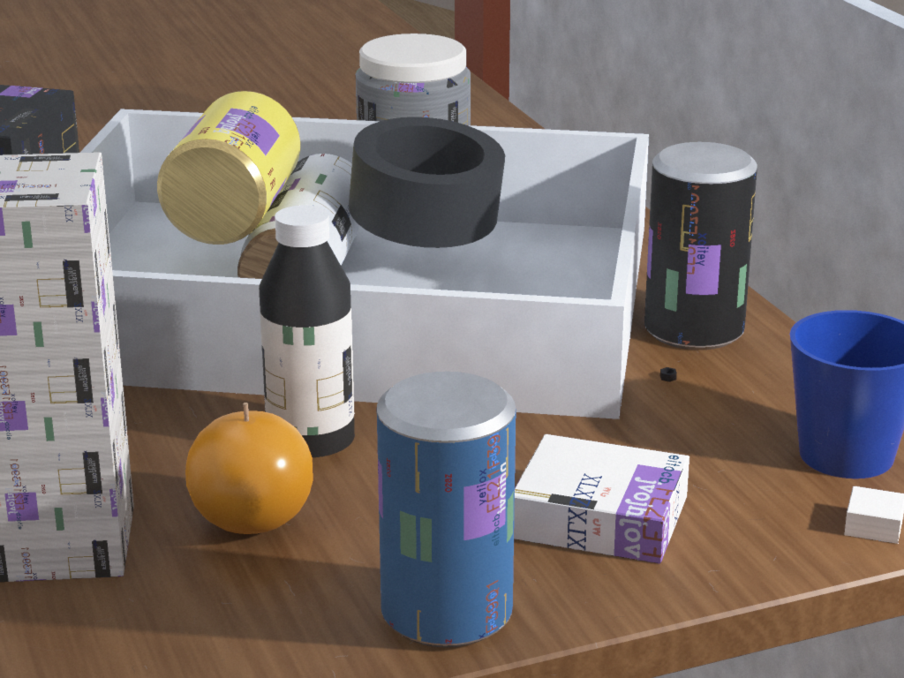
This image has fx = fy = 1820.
Input: Is the can at <446, 508> nearer than 170 centimeters to the camera or not? Reply YES or NO.
Output: YES.
Input: Out of the block at <875, 515> and the nut at <668, 374>, which is closer in?
Output: The block.
Input: distance from the point at <556, 119> to the nut at <668, 374>?
Output: About 102.6 centimeters.
Input: Which of the point at <552, 535> and the point at <252, 56> is the camera farther from?
Output: The point at <252, 56>.
